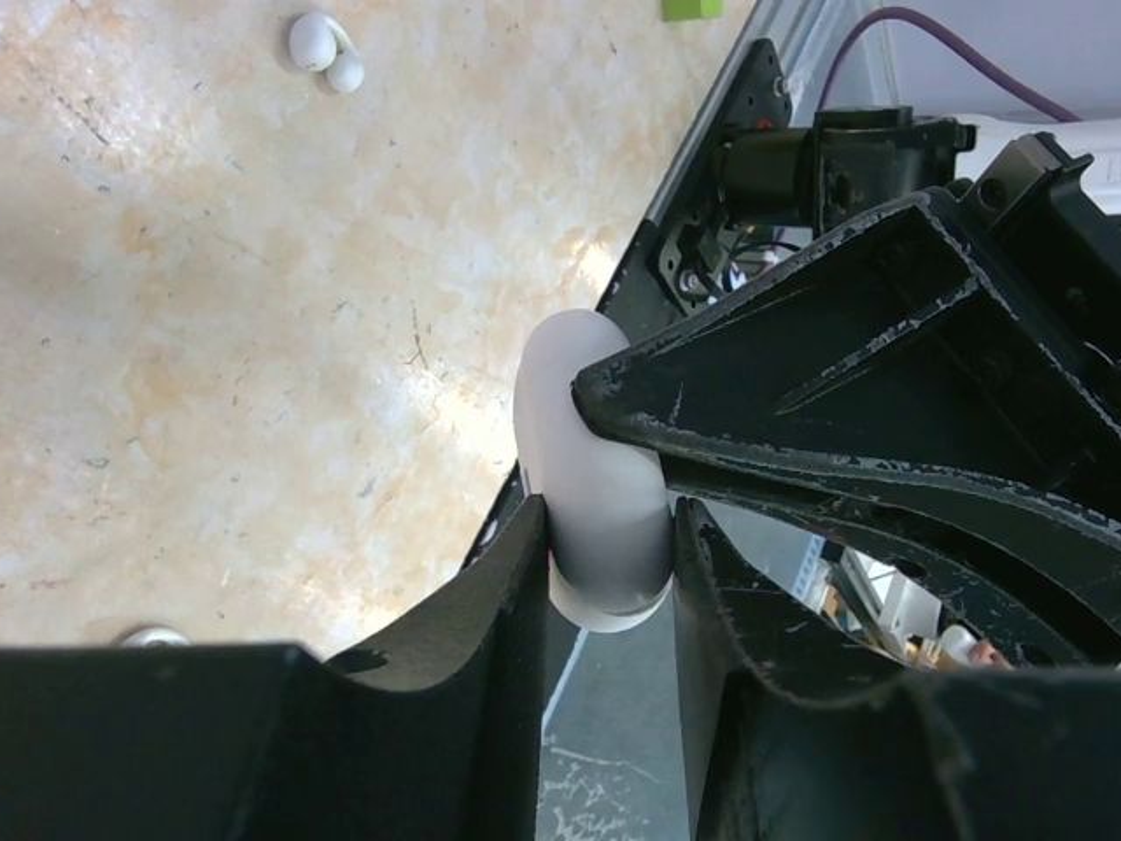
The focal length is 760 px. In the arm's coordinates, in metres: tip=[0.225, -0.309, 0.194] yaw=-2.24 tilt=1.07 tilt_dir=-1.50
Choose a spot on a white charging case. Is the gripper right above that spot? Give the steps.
White charging case: at (582, 438)
Going straight down, the gripper lands at: (186, 403)
Gap right in the image ~ -0.008 m, after correcting for the viewing angle (in raw pixels, the point is right of the landing spot)
Gap up in the image ~ 0.017 m, after correcting for the viewing angle (in raw pixels, the point is below the landing spot)
Image right, in the arm's axes = (cos(yaw), sin(yaw)) = (cos(-2.24), sin(-2.24)) = (-0.620, -0.784)
Image up, in the arm's axes = (-sin(yaw), cos(yaw)) = (0.784, -0.620)
Move = gap right * image right + gap up * image up = -0.008 * (-0.620, -0.784) + 0.017 * (0.784, -0.620) = (0.018, -0.004) m
Goal = tip + move = (0.225, -0.309) + (0.018, -0.004) = (0.243, -0.313) m
Length of the move = sqrt(0.018**2 + (-0.004)**2) = 0.018 m
Lined up (within 0.02 m)? 0.018 < 0.02, so yes
